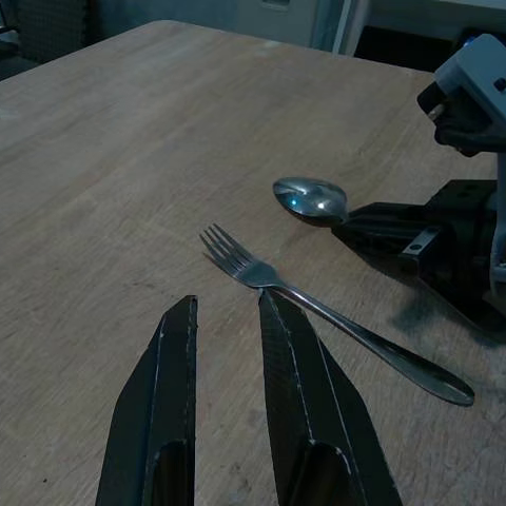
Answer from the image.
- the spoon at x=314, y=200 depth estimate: 32.9 centimetres
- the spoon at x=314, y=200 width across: 5.3 centimetres
